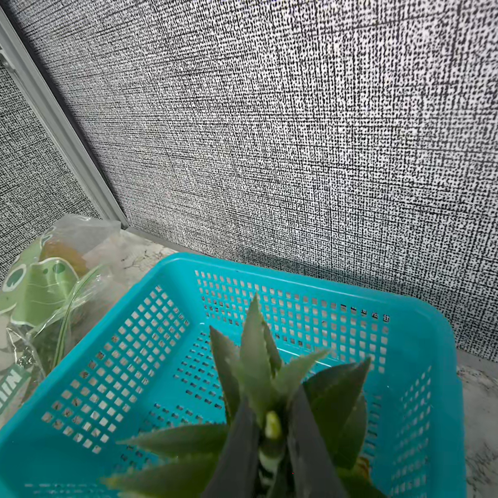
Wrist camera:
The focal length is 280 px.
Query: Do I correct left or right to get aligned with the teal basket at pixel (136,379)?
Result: It's left for the teal basket at pixel (136,379).
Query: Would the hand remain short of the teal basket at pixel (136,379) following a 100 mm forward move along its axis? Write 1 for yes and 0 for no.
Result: 1
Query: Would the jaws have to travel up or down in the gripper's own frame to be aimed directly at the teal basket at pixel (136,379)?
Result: You'd move down.
